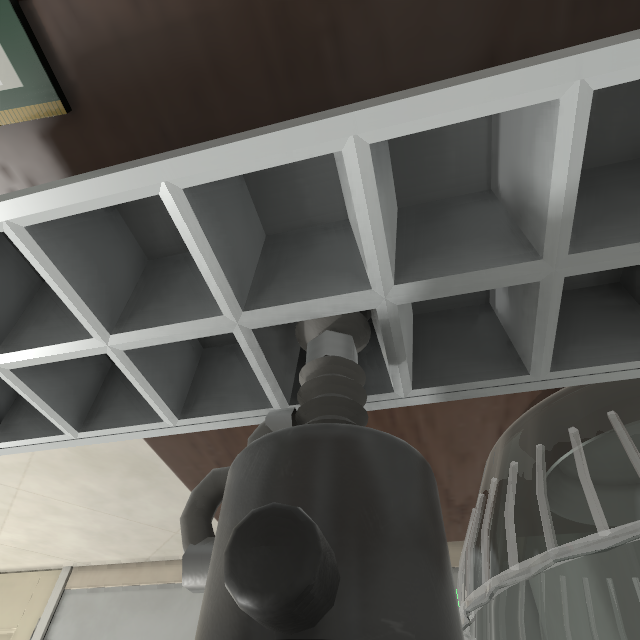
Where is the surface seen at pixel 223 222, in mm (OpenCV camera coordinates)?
(-21, -21, 92)

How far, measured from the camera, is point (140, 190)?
7.8 centimetres

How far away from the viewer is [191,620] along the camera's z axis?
68.98 inches

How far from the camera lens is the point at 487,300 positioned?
125 mm

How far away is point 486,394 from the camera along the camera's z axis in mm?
114

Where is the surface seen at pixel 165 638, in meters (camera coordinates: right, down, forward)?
(-0.619, 1.277, 1.727)

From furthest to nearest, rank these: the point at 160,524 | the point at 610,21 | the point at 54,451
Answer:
1. the point at 160,524
2. the point at 54,451
3. the point at 610,21

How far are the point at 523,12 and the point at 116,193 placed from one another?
105mm

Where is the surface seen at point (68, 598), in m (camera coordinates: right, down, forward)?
(-1.137, 1.259, 1.947)

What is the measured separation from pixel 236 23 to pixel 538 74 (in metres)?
0.080

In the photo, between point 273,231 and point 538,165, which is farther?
point 273,231

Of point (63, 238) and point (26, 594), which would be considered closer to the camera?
point (63, 238)

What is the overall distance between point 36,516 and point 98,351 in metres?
2.056

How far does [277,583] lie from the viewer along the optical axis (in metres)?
0.045

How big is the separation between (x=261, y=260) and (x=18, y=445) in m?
0.105

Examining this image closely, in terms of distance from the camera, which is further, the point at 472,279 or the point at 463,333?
the point at 463,333

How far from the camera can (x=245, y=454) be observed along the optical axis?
0.074 m

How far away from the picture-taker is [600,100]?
8.8cm

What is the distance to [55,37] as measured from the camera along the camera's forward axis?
0.112 m

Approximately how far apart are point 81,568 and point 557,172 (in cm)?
257.1

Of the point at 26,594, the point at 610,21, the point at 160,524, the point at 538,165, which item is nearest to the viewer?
the point at 538,165

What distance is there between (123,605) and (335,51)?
7.696 feet

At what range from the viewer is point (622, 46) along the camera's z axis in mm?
61
